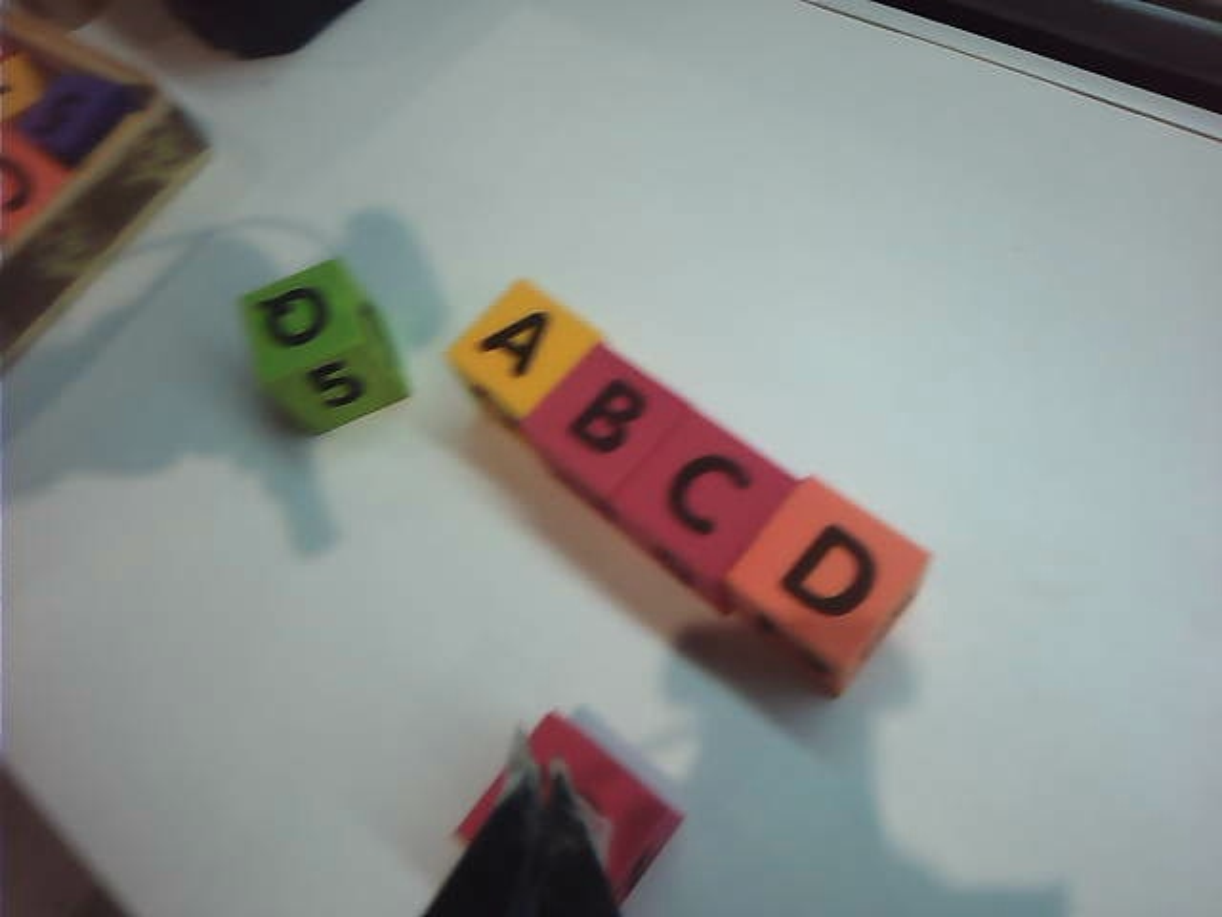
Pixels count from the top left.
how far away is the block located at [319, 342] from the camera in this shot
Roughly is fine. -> 38 cm.
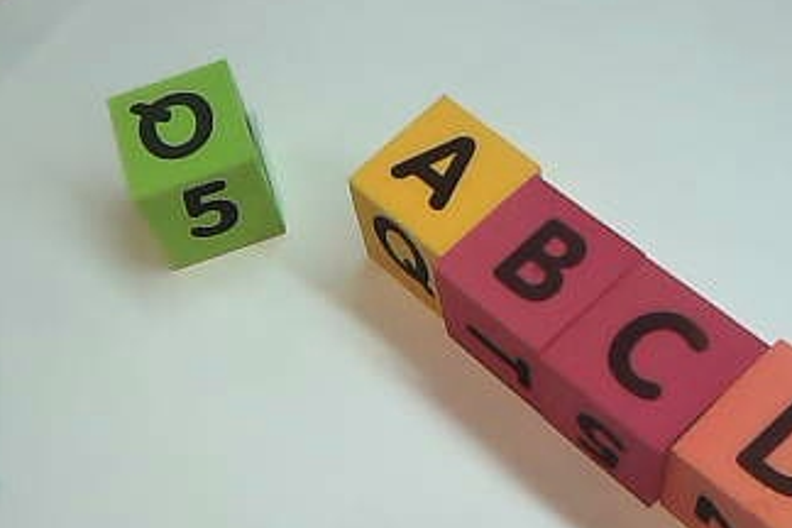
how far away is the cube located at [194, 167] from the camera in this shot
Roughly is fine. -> 42 cm.
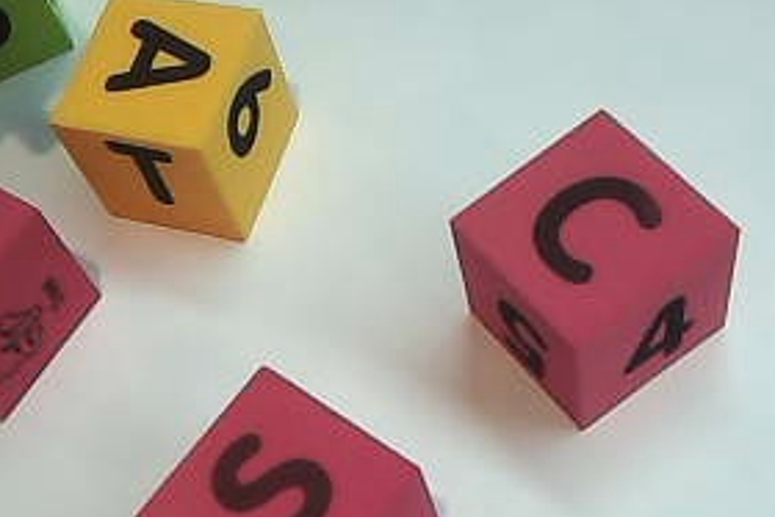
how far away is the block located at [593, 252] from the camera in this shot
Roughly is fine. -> 31 cm.
